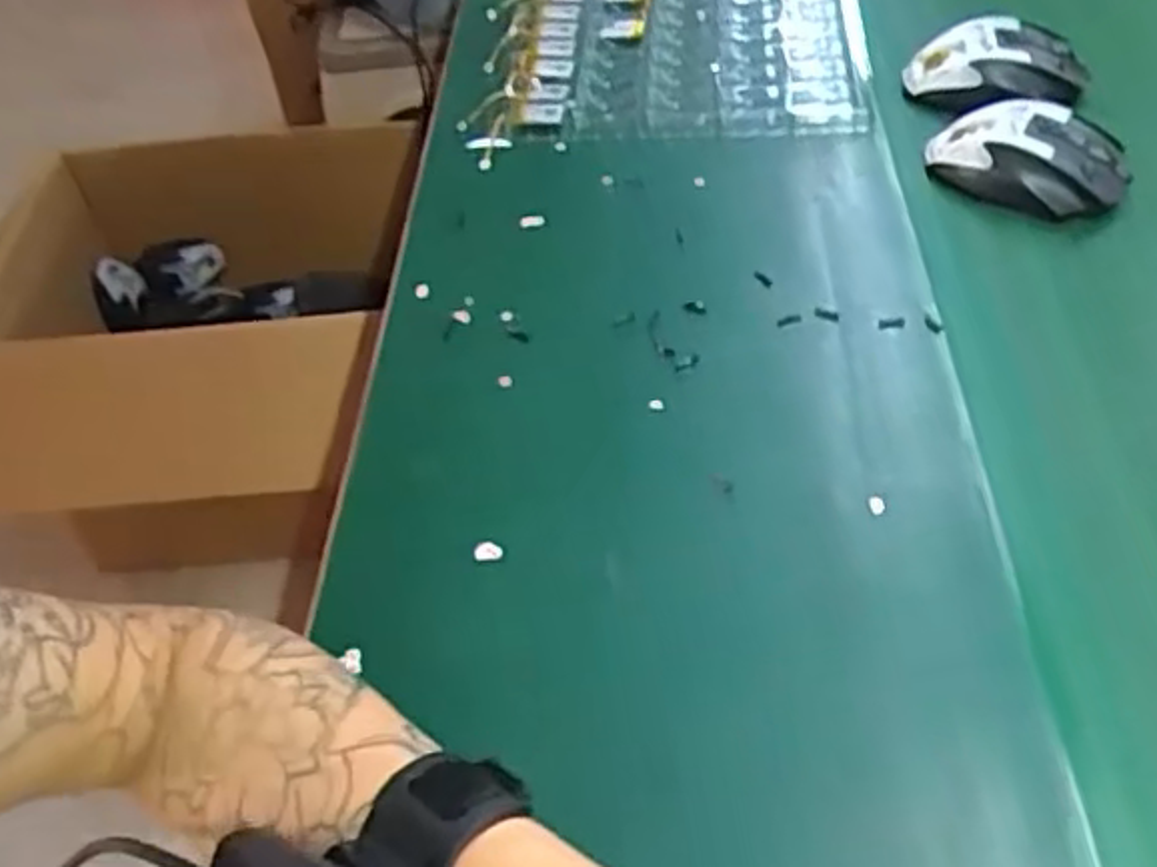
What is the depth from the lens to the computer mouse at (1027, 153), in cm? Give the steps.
Edge pixels: (930, 138), (1125, 196)
Actual size across the line of sight ~ 12.4 cm
Size in pixels = sqrt((1125 - 930)**2 + (196 - 138)**2) = 203 px
Focal length ~ 1130 px
Distance = focal length * actual size / size in pixels = 1130 * 12.4 / 203 = 69.0 cm
